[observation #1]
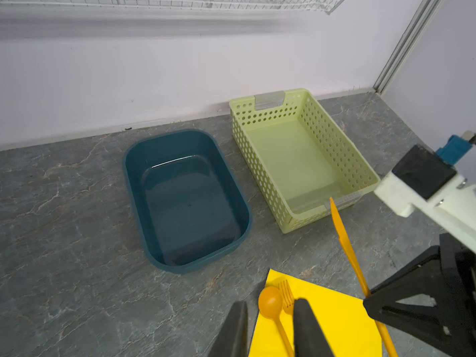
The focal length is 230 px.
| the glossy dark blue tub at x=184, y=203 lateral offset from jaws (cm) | 14.9 to the left |
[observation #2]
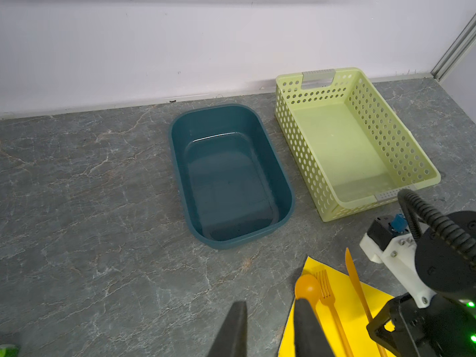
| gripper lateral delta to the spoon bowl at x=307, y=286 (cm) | 6.4 to the right |
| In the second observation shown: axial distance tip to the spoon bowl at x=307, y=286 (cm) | 17.5 |
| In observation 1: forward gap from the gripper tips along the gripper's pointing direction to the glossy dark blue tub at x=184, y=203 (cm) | 30.8 |
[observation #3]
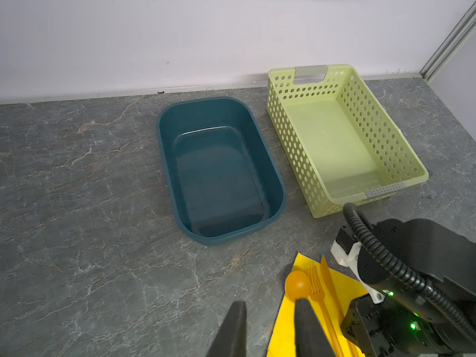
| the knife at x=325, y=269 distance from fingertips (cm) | 30.0 |
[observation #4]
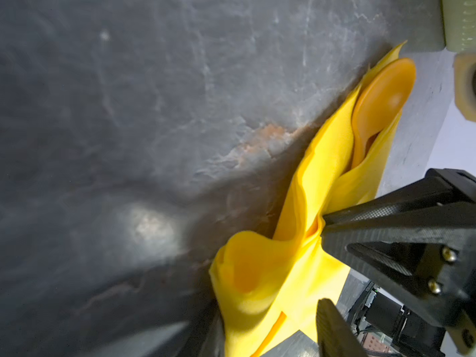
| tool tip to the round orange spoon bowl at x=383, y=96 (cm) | 12.5 |
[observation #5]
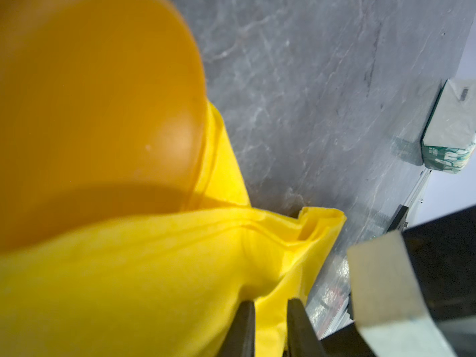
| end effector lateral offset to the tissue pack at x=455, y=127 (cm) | 24.5 to the right |
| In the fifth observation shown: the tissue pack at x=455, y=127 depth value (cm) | 28.8 |
